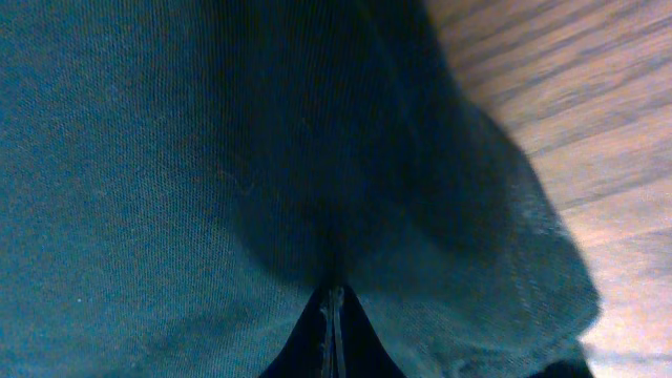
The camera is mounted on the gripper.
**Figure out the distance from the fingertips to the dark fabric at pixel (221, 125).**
5.8 cm

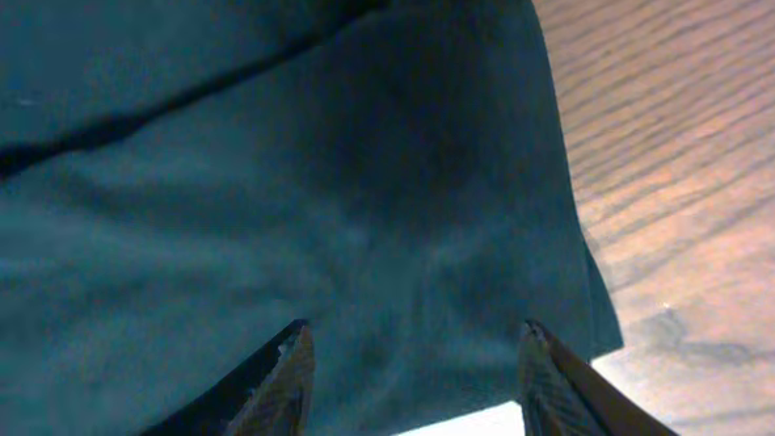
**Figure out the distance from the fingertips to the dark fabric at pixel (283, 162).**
7.8 cm

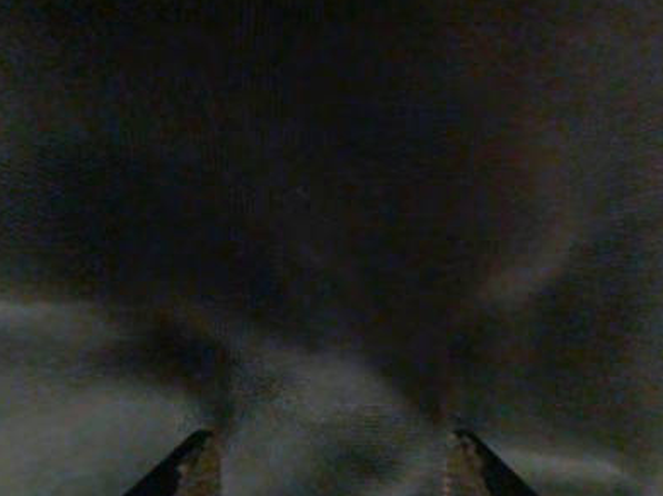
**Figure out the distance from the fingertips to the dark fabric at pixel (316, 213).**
4.5 cm

